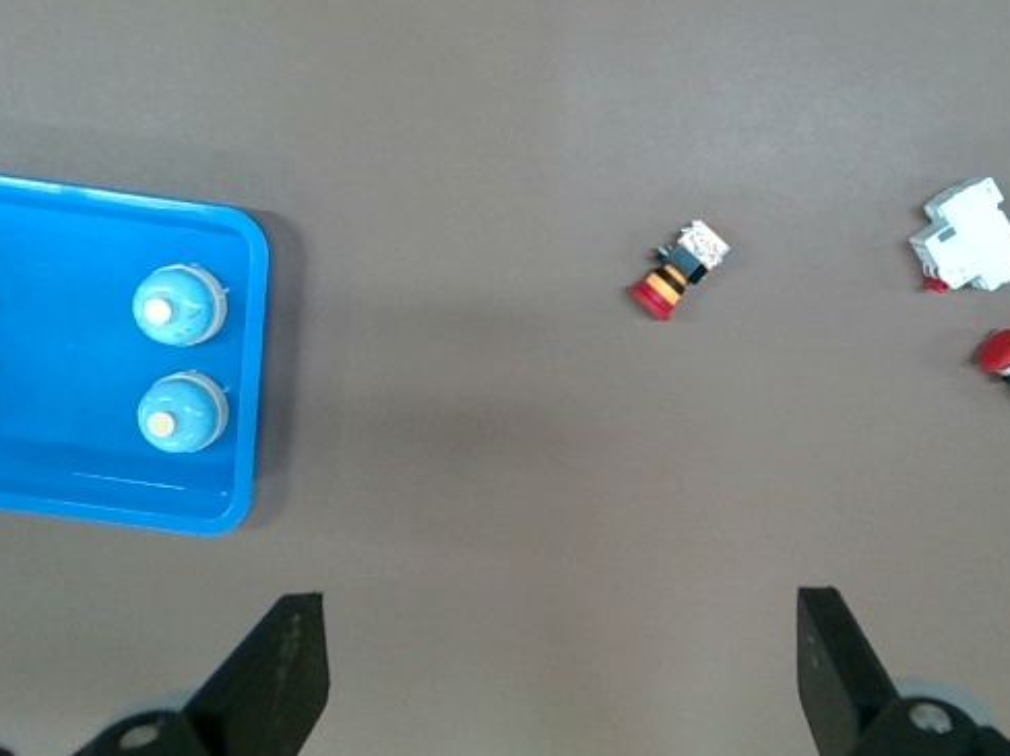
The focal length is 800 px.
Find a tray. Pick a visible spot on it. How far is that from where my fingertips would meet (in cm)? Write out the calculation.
Where the fingertips would meet: at (561, 604), depth ~ 16.4 cm
Tray: at (52, 352), depth ~ 64.3 cm
Ahead = object depth - fingertip depth = 64.3 - 16.4 = 47.9 cm
Right of the fingertips ~ -44.5 cm
Down from the fingertips ~ -2.8 cm
Straight-line distance = sqrt(ahead**2 + right**2 + down**2) = sqrt(47.9**2 + (-44.5)**2 + (-2.8)**2) = 65.4 cm
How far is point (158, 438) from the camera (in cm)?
60.9
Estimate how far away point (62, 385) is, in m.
0.647
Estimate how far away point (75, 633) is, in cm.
68.1
